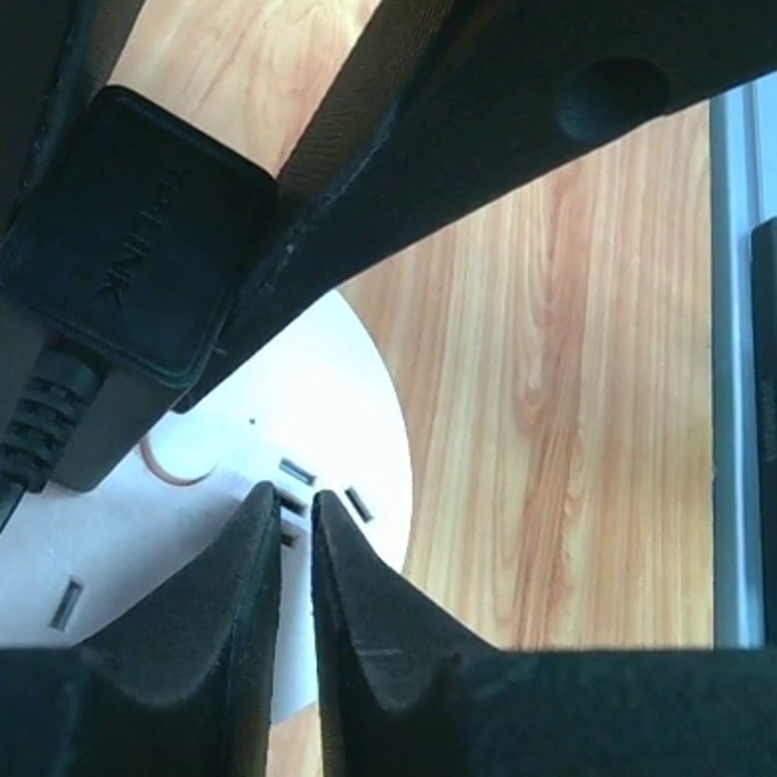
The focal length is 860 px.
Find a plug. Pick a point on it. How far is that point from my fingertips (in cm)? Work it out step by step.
Where the fingertips would meet: pixel (290, 496), depth ≈ 14.9 cm
Plug: pixel (122, 252), depth ≈ 9.7 cm
Forward = object depth - fingertip depth = 9.7 - 14.9 = -5.2 cm
Right of the fingertips ≈ -1.9 cm
Down from the fingertips ≈ -3.4 cm
Total distance = √(forward² + right² + down²) = √((-5.2)² + (-1.9)² + (-3.4)²) = 6.5 cm
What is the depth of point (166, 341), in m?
0.096
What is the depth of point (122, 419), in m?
0.106
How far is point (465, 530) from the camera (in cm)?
21.6
